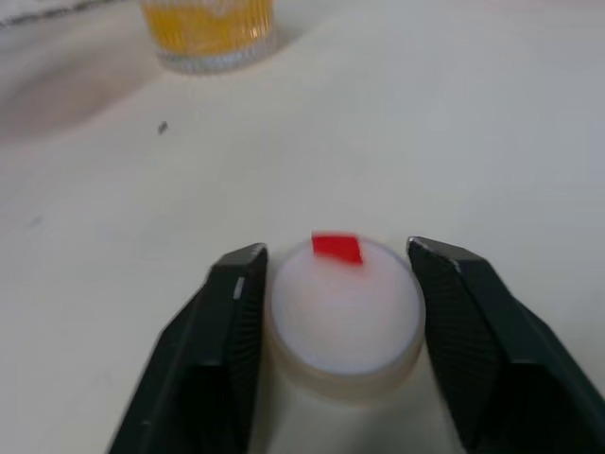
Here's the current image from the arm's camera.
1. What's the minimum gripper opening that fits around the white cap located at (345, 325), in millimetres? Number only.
35
